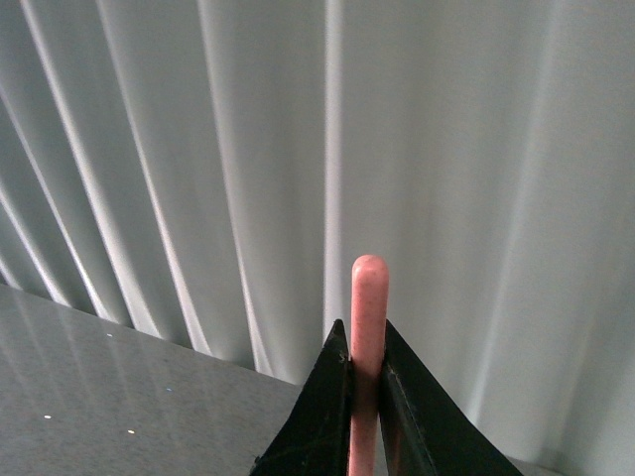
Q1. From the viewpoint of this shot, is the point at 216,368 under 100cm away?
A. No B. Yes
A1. B.

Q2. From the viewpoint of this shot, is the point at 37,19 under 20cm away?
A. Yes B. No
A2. B.

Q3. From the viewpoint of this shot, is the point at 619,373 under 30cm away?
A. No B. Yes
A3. A.

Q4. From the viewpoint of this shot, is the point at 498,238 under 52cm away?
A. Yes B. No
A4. A.

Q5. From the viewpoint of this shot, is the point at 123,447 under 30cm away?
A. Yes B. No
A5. B.

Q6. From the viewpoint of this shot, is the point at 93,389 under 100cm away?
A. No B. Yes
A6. B.

